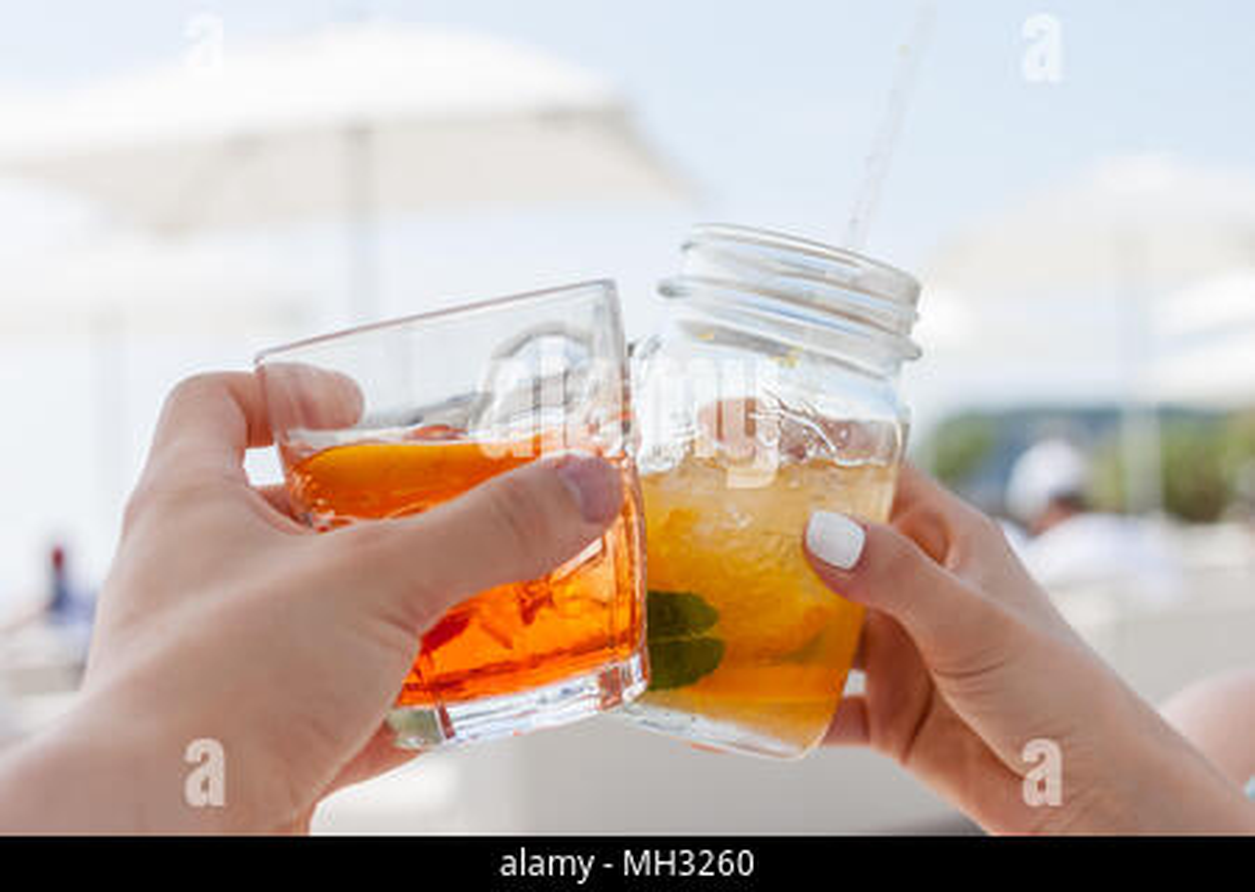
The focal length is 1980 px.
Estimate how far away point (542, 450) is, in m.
0.437
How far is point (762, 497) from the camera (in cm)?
49.6
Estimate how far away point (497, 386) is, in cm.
43.5
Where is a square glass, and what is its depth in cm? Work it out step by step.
Location: (453, 444)
Edge pixels: (414, 316), (564, 723)
Size in pixels = sqrt((564 - 414)**2 + (723 - 316)**2) = 434 px
Real size ~ 9.7 cm
Distance from the camera = focal length * real size / size in pixels = 1980 * 9.7 / 434 = 44.3 cm
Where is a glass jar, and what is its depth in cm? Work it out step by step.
Location: (757, 478)
Edge pixels: (729, 745), (790, 238)
Size in pixels = sqrt((790 - 729)**2 + (745 - 238)**2) = 511 px
Real size ~ 13.0 cm
Distance from the camera = focal length * real size / size in pixels = 1980 * 13.0 / 511 = 50.4 cm
